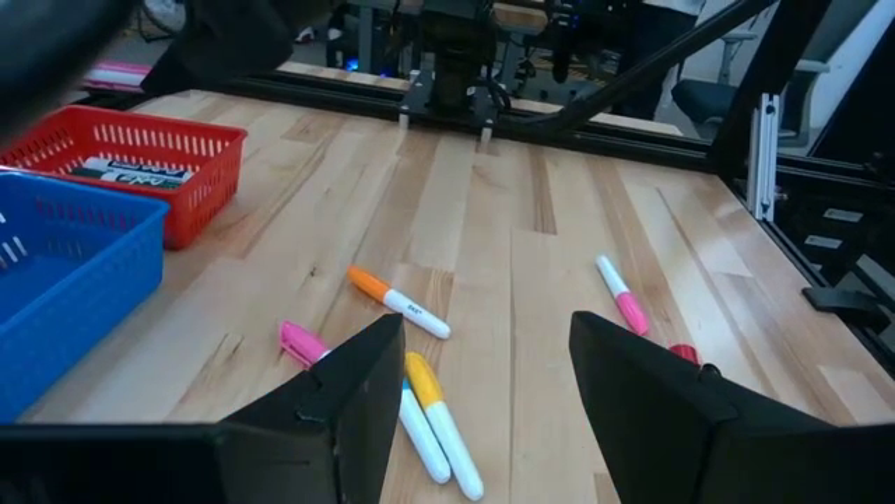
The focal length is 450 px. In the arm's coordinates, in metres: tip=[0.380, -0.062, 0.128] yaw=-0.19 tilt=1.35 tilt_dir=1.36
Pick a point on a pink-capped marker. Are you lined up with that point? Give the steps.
Pink-capped marker: pixel (625, 301)
Where the gripper would land if it went straight down: below the image
Offset right in the image ≈ 0.131 m
Offset up in the image ≈ 0.181 m
Image right, in the arm's axes = (cos(yaw), sin(yaw)) = (cos(-0.19), sin(-0.19)) = (0.982, -0.189)
Image up, in the arm's axes = (-sin(yaw), cos(yaw)) = (0.189, 0.982)
Move = offset right * image right + offset up * image up = 0.131 * (0.982, -0.189) + 0.181 * (0.189, 0.982) = (0.163, 0.153) m
Goal = tip + move = (0.380, -0.062) + (0.163, 0.153) = (0.543, 0.091) m
Distance to move = sqrt(0.163^2 + 0.153^2) = 0.224 m
Lined up (within 0.02 m)? 0.224 >= 0.02, so no
